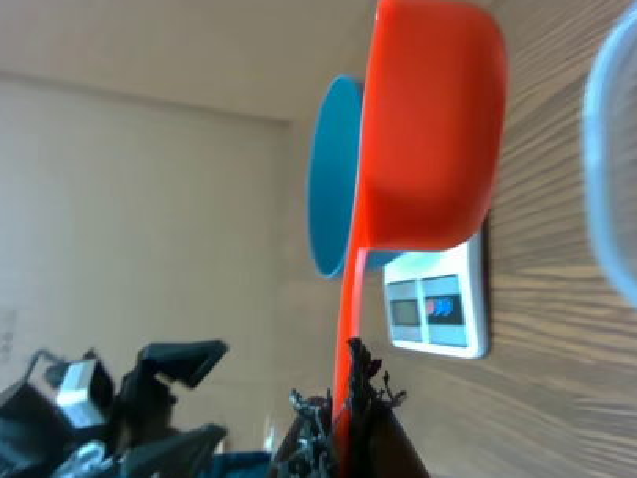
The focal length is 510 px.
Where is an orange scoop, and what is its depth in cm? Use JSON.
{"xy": [433, 109], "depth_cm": 10.1}
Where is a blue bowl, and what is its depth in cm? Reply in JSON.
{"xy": [331, 178], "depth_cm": 50.4}
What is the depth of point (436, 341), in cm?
41.8
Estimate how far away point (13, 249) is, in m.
0.997
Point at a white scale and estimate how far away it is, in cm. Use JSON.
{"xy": [433, 280], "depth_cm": 41.8}
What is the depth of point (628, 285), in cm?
17.1
